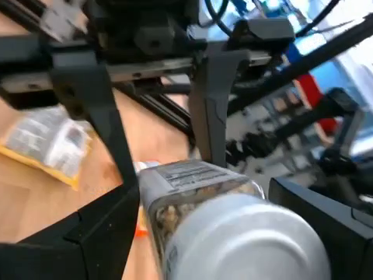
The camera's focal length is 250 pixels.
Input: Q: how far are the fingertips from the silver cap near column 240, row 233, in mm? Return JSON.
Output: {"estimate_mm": 52}
